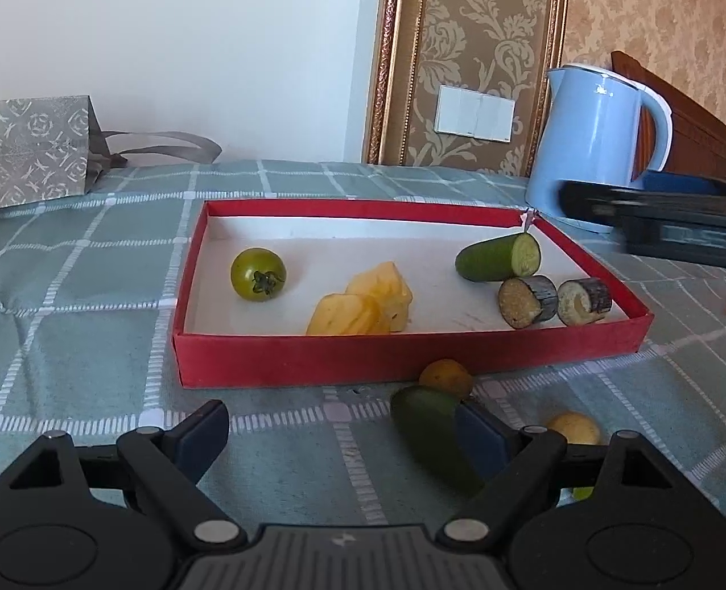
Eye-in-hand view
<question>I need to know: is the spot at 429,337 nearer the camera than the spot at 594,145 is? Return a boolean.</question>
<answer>True</answer>
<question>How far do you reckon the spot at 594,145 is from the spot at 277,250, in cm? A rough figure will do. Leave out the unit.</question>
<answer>46</answer>
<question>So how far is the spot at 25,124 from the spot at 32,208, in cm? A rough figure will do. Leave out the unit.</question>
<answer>10</answer>
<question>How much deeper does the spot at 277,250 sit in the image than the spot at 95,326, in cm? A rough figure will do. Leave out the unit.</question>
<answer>11</answer>
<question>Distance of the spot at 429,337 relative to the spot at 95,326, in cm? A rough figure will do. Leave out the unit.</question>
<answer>19</answer>
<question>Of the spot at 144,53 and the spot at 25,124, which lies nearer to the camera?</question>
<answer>spot at 25,124</answer>
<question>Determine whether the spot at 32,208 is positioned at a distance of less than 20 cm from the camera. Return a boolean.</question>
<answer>False</answer>
